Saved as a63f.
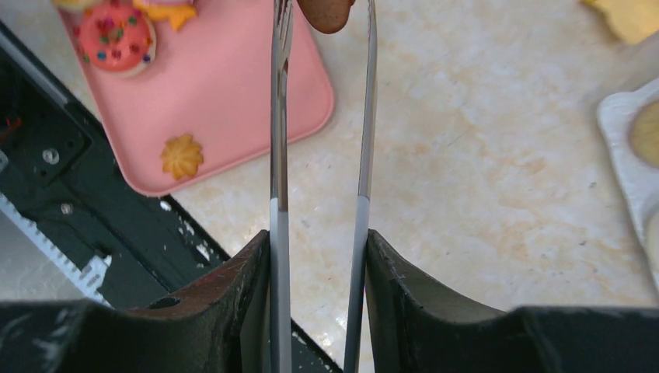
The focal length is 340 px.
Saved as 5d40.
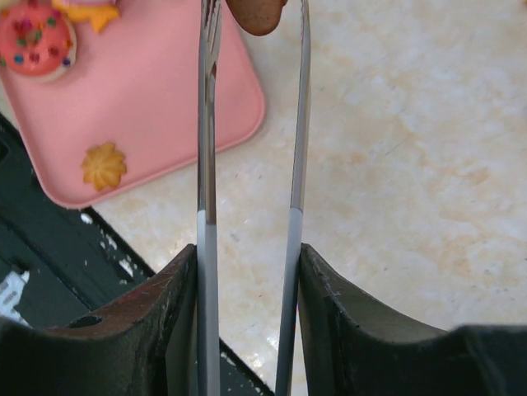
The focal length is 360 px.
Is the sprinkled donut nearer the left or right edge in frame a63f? left
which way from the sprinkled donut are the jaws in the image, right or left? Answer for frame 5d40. right
